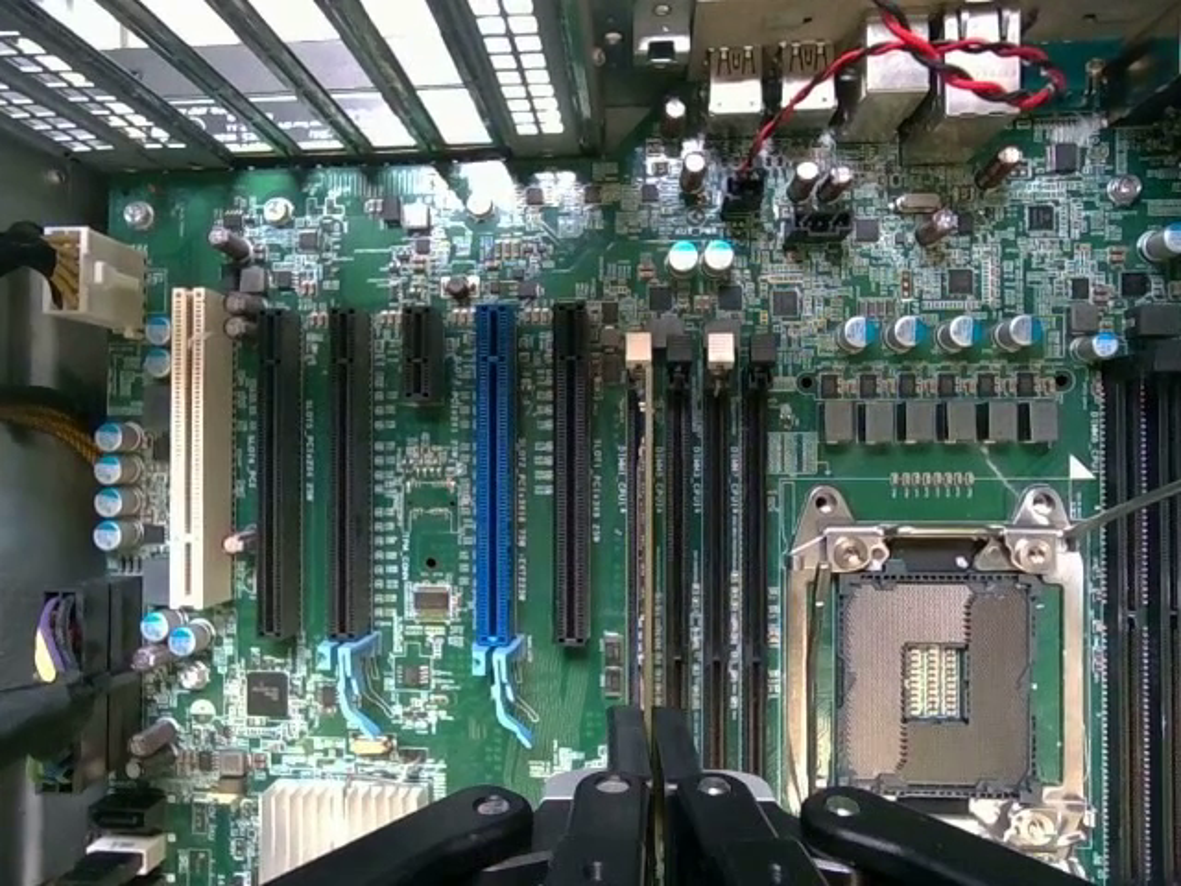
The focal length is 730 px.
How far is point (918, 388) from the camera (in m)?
0.193
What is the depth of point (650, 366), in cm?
18.0
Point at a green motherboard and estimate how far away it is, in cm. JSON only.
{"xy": [698, 407], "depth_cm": 19.6}
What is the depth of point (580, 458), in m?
0.196
